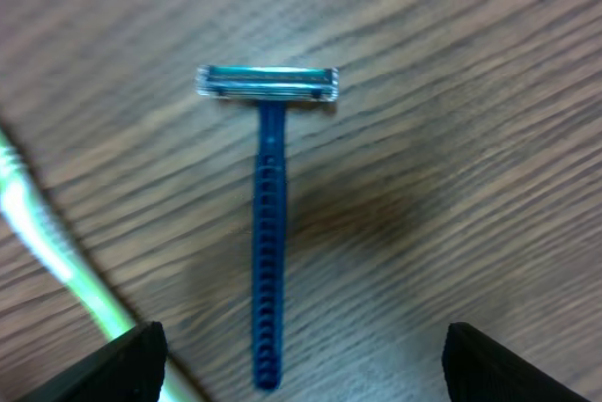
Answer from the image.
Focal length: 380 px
Hey, is the hand aimed at the blue razor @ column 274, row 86 to within about 2.6 cm? (Y/N)
N.
What's the remaining forward stroke to the toothbrush @ column 36, row 225? Tell me briefly.
The toothbrush @ column 36, row 225 is 4.3 cm ahead.
Calculate the end-effector-frame translation, excluding approach, that aligns the gripper with the toothbrush @ column 36, row 225. Tell me briefly.
9.2 cm to the left and 1.1 cm up, roughly.
In gripper-forward terms, how far away is the blue razor from the tips? Tell me briefly.
The blue razor is 5.2 cm ahead.
